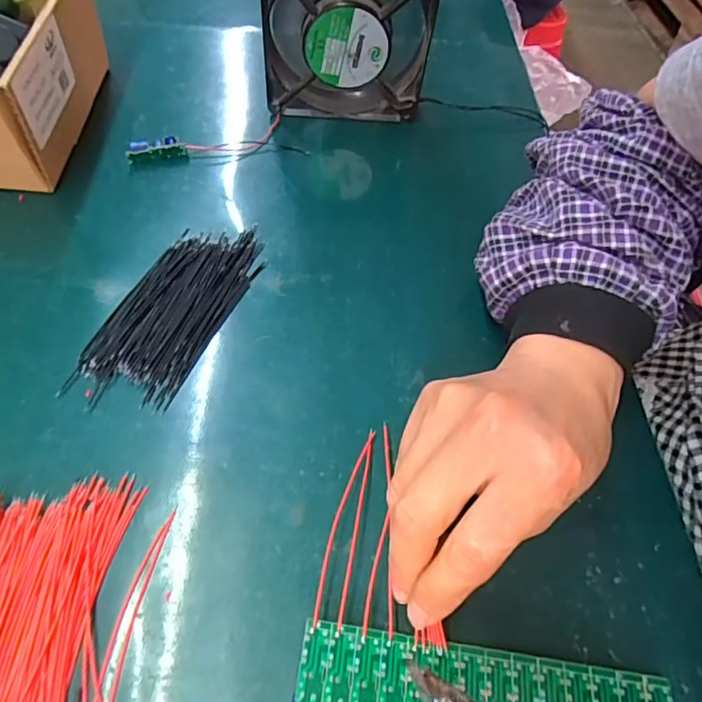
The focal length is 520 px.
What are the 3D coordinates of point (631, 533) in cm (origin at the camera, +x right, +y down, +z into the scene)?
(13.8, 8.8, 26.9)

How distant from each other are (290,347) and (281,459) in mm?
67

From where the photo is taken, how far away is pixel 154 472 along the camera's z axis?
0.269 m

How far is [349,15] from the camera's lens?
1.123 feet

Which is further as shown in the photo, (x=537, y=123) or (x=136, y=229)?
(x=537, y=123)

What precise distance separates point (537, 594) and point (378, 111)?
1.158ft

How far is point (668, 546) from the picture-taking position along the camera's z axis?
269mm

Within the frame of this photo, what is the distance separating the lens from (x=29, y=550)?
0.796 ft

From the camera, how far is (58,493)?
0.853ft

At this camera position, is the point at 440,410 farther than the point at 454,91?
No

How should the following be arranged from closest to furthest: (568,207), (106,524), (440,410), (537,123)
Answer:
(440,410) < (106,524) < (568,207) < (537,123)

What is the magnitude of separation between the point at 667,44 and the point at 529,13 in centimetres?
110.8

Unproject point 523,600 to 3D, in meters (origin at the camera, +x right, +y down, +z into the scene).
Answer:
(0.079, 0.113, 0.252)

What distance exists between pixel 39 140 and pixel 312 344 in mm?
227

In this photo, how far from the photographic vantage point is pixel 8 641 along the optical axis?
225 millimetres

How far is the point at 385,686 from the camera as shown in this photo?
0.222 meters

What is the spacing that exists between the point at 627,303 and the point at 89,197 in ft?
1.140

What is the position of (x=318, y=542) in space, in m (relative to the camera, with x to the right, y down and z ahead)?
(-0.016, 0.091, 0.261)

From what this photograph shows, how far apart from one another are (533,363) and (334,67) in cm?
27.0

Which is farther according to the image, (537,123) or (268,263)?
(537,123)

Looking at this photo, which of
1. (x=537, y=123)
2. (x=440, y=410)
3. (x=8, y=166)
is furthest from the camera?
(x=537, y=123)

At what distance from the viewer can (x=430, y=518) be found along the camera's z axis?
20.6cm

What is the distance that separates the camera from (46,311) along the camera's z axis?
0.312 meters
